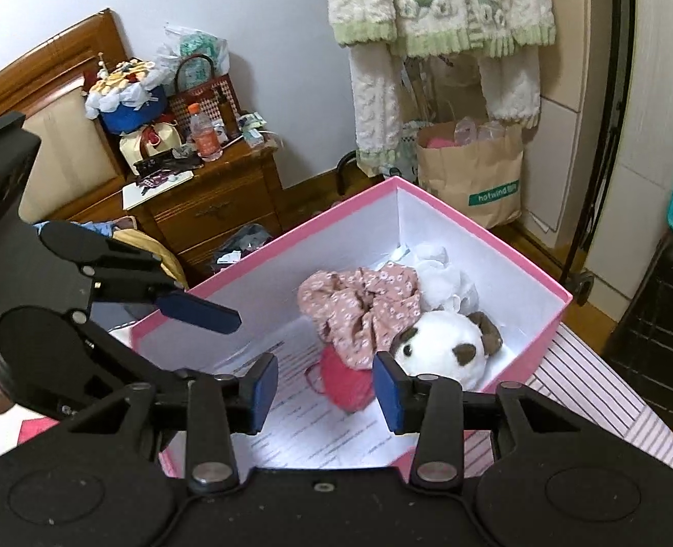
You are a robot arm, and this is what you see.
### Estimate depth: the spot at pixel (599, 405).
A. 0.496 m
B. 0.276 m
B. 0.276 m

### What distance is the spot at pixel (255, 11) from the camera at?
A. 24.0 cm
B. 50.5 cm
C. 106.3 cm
C. 106.3 cm

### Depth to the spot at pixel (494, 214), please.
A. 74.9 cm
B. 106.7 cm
B. 106.7 cm

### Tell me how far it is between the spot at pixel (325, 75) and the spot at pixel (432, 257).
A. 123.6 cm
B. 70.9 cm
A. 123.6 cm

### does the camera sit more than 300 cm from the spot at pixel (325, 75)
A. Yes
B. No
B. No

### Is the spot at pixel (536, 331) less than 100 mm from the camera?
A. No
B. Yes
A. No

